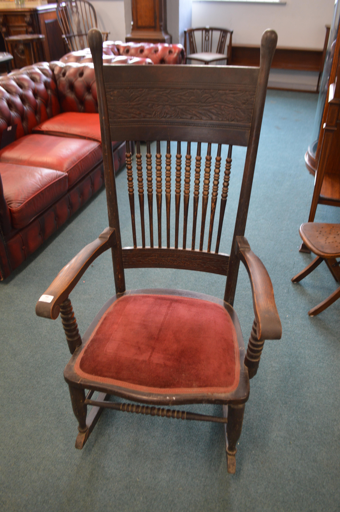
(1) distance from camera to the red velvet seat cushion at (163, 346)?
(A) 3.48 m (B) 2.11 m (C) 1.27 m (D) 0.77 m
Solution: C
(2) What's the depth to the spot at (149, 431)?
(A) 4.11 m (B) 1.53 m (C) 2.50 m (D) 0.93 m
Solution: B
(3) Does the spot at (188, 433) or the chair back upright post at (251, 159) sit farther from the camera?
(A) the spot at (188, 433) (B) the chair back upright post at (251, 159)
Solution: A
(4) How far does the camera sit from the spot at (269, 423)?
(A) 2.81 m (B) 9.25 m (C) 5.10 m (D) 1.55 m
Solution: D
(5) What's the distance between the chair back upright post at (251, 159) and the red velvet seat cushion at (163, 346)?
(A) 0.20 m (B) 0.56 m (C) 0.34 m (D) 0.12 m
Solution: B
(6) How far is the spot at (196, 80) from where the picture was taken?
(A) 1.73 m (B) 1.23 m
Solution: B
